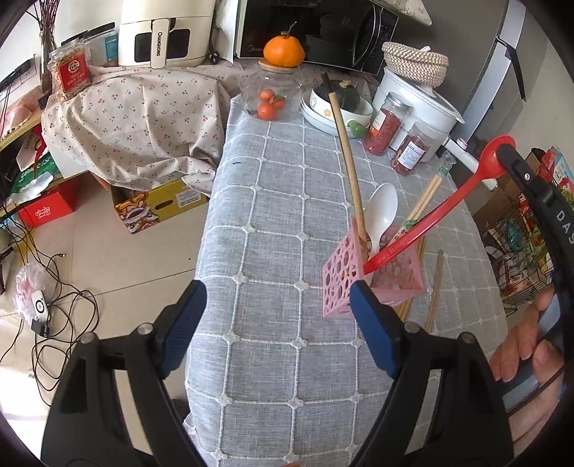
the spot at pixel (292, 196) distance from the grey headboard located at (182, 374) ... Not in this picture
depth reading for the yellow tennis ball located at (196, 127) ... No yellow tennis ball in this image
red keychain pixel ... Not found
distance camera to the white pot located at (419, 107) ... 34.7 centimeters
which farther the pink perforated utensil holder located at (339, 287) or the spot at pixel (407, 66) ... The spot at pixel (407, 66)
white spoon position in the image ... (381, 211)
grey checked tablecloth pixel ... (272, 222)
